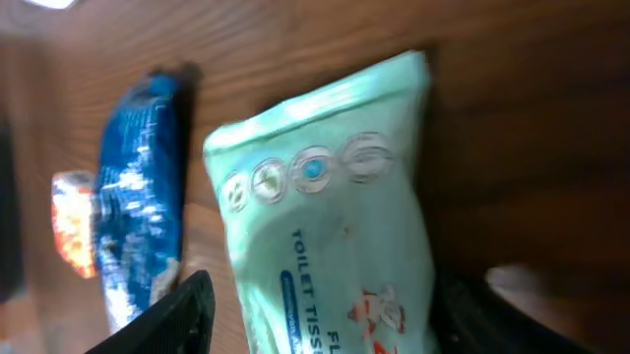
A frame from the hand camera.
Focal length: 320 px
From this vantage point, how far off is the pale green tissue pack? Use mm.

85 millimetres

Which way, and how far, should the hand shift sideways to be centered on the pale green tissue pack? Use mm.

4 millimetres to the right

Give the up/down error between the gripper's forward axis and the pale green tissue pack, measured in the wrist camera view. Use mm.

30 millimetres up

